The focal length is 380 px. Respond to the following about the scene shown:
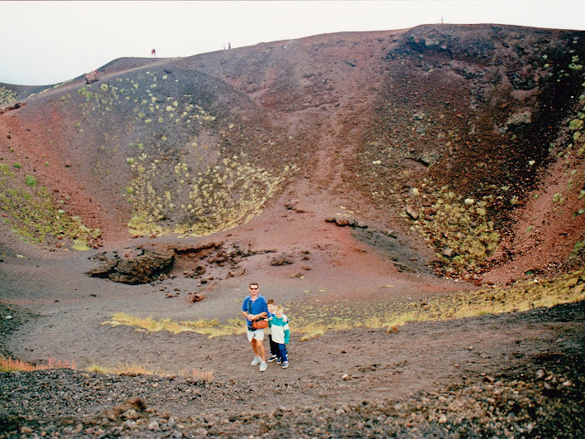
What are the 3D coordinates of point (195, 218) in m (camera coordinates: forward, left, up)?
(29.12, 7.31, 0.10)

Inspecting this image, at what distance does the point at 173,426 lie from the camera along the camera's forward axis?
16.8ft

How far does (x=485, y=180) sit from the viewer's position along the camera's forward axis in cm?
2615

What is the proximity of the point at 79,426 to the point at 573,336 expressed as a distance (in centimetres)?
802

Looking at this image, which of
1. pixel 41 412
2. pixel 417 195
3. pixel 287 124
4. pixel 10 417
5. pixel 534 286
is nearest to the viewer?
pixel 10 417

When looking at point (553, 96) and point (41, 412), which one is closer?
point (41, 412)

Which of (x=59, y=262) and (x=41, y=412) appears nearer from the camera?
(x=41, y=412)

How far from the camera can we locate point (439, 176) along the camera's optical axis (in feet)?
90.3

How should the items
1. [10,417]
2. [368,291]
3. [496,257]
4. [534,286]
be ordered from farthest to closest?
[496,257]
[368,291]
[534,286]
[10,417]

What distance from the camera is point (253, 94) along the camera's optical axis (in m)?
40.3

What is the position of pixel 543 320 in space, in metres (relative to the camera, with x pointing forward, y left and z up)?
(8.90, -5.85, -2.34)

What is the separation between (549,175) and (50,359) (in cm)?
2746

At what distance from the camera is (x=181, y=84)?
41369 millimetres

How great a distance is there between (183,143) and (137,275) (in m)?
17.1

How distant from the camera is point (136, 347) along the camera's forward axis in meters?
11.5

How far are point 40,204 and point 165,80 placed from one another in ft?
65.9

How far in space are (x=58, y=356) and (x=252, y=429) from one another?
8320mm

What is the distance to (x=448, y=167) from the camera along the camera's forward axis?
27.9 metres

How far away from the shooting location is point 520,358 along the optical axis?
6540 millimetres

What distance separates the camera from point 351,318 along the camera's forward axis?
14276mm

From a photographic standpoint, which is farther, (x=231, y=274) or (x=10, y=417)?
(x=231, y=274)

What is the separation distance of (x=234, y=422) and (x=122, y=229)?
25596 mm

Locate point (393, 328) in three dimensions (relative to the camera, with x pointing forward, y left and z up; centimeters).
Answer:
(1104, -291, -313)
